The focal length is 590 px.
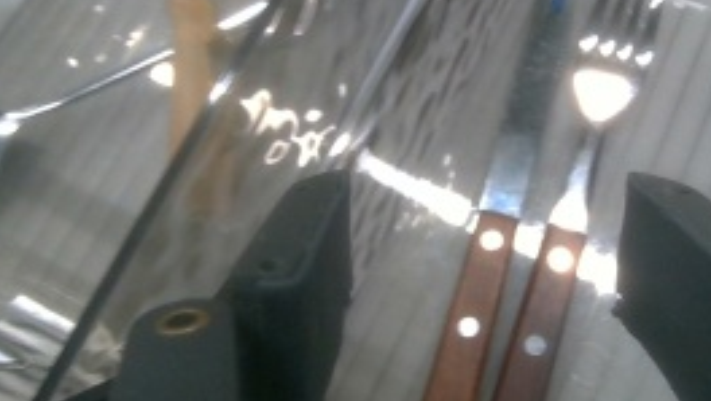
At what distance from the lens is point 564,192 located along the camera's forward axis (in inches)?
7.44

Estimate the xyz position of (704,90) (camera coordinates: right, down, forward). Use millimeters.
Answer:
(122, -38, 189)

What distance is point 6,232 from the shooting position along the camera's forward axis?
0.227 m

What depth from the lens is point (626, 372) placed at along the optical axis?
0.171m

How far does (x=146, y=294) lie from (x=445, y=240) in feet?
0.303

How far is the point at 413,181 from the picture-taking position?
0.195m

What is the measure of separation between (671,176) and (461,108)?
0.244ft

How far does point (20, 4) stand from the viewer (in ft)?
0.833

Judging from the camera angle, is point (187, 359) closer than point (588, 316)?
Yes

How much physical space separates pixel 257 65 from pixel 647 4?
14.7 centimetres

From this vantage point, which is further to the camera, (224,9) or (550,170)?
(224,9)

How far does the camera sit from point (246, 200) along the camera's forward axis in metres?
0.170

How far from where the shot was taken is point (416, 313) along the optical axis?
18.9cm

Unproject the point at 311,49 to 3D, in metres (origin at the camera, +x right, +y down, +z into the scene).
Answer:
(-0.012, -0.043, 0.168)

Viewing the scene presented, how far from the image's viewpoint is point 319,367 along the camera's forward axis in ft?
0.270

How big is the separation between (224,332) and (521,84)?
16.2 cm

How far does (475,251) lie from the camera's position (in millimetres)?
186

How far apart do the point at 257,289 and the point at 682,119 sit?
0.569ft

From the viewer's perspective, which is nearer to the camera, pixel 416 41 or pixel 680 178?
pixel 416 41

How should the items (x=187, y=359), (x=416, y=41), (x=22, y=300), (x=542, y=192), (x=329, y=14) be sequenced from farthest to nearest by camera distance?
(x=22, y=300), (x=542, y=192), (x=329, y=14), (x=416, y=41), (x=187, y=359)

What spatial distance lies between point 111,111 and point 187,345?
187 millimetres

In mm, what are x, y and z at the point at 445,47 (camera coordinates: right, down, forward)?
(25, -43, 160)

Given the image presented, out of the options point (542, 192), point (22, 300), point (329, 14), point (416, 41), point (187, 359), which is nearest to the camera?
point (187, 359)
